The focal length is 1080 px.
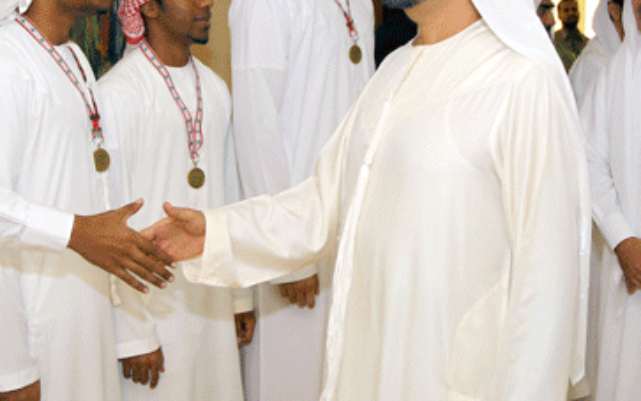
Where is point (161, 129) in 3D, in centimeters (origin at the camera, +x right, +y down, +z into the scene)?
(-49, -22, 332)

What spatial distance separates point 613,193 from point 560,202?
1682 mm

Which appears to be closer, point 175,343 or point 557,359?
point 557,359

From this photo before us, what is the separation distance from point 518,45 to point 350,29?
170 centimetres

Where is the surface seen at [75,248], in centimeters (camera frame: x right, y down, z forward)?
(-58, 11, 253)

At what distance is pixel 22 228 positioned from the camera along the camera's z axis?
245 cm

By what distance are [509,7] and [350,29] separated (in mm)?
1622

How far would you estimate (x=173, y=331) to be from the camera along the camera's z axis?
3.30 meters

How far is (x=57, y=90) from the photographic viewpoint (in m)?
2.85

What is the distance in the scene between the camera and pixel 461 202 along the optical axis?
228cm

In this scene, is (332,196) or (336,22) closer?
(332,196)

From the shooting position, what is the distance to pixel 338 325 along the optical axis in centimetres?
245

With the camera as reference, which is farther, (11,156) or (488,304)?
(11,156)

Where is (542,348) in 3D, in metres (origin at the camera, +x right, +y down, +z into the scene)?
(0.43, 0.29, 2.16)

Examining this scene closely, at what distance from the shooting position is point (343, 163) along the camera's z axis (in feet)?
8.67

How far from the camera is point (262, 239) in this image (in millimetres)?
2602

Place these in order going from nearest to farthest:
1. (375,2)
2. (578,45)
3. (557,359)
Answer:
(557,359) → (375,2) → (578,45)

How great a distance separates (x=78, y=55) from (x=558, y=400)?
163 cm

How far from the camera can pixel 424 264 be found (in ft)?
7.53

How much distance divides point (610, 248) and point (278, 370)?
1201 mm

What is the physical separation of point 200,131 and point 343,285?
1.16 meters

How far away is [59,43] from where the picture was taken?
120 inches

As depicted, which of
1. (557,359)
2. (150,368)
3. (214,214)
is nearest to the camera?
(557,359)
